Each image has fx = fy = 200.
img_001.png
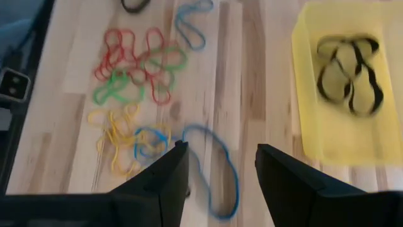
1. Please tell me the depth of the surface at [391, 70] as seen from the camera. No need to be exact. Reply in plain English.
The surface at [391, 70] is at a depth of 36 cm.
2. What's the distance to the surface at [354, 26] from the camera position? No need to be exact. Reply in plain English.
From the lens, the surface at [354, 26] is about 37 cm away.
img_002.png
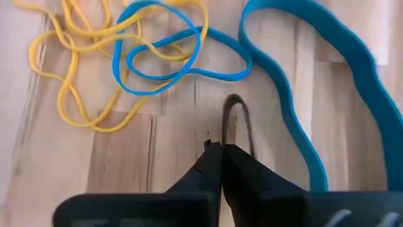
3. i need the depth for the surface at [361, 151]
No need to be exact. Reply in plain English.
The camera sees the surface at [361, 151] at a depth of 12 cm.
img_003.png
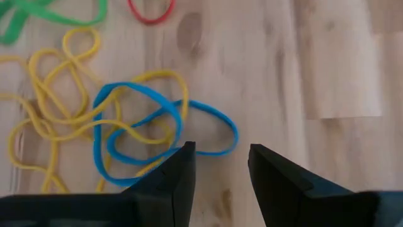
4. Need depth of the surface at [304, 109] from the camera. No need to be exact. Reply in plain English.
Relative to the camera, the surface at [304, 109] sits at a depth of 12 cm.
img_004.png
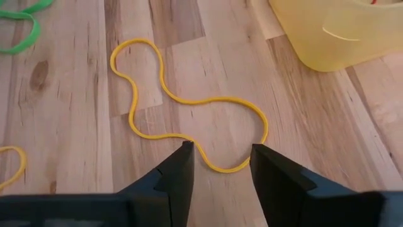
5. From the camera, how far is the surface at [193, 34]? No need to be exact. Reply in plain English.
From where the picture was taken, the surface at [193, 34] is about 17 cm away.
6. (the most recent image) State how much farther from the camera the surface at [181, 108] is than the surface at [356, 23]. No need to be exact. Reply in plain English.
The depth gap between the surface at [356, 23] and the farther surface at [181, 108] is 6 cm.
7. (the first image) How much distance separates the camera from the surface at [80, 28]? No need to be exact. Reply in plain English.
From the lens, the surface at [80, 28] is about 37 cm away.
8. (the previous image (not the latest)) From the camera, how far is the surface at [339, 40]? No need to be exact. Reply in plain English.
From where the picture was taken, the surface at [339, 40] is about 12 cm away.
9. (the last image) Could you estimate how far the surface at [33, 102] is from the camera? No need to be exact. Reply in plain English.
The surface at [33, 102] appears at a camera distance of 17 cm.
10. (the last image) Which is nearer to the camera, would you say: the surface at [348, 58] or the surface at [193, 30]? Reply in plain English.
Out of the surface at [348, 58] and the surface at [193, 30], closest to the camera is the surface at [348, 58].
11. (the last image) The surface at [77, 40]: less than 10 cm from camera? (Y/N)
N
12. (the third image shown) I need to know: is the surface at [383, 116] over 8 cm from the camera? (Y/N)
Y
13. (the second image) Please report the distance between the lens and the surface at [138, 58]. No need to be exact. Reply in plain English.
From the lens, the surface at [138, 58] is about 13 cm away.
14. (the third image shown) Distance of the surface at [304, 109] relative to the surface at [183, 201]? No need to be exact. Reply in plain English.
Taking depth into account, the surface at [183, 201] and the surface at [304, 109] are 9 cm apart.
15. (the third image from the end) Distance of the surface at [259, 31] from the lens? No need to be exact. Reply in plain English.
The distance from the camera to the surface at [259, 31] is 13 cm.
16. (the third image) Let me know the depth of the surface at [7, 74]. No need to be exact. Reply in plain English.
From where the picture was taken, the surface at [7, 74] is about 14 cm away.
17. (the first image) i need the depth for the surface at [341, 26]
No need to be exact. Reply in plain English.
The distance from the camera to the surface at [341, 26] is 37 cm.
